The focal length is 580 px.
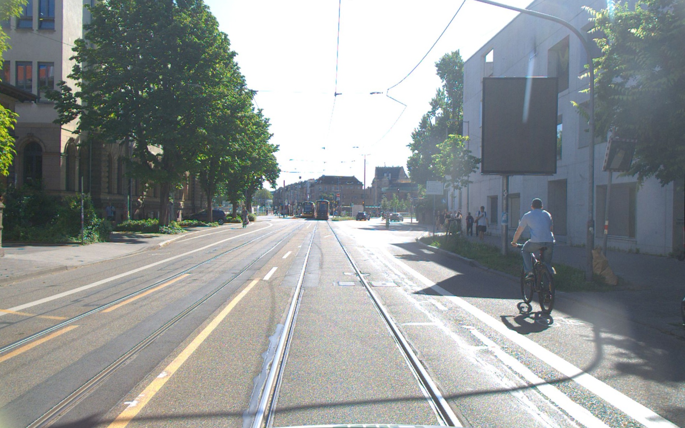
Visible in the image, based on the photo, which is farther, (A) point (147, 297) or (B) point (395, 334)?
(A) point (147, 297)

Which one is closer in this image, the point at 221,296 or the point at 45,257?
the point at 221,296

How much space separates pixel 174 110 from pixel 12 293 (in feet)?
78.0

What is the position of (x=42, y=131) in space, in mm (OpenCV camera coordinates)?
(-19588, -4859, 36976)

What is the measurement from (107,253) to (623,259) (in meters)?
18.3

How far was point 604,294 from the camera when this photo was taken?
11596mm

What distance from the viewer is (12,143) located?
44.0ft

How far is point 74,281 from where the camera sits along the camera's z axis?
1339 cm

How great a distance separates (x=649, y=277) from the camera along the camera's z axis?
45.0 feet

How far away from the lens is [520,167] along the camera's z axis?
1929 centimetres

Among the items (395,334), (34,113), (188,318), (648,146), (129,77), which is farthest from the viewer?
(34,113)

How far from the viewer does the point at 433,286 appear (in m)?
12.8

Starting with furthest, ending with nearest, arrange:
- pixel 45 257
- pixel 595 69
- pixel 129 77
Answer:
1. pixel 129 77
2. pixel 45 257
3. pixel 595 69

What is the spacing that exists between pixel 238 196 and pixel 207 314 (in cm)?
6144

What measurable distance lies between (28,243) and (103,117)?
14412 mm

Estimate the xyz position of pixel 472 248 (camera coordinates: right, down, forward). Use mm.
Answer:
(4744, 1388, 21876)

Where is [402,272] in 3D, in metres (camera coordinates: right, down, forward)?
(1.48, 1.59, 15.60)

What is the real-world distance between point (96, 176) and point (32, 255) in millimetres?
23906

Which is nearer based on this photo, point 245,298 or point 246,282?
point 245,298

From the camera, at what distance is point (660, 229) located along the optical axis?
19.9 meters

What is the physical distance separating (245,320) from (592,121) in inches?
431

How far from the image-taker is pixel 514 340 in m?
7.20

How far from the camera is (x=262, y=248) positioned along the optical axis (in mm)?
24571
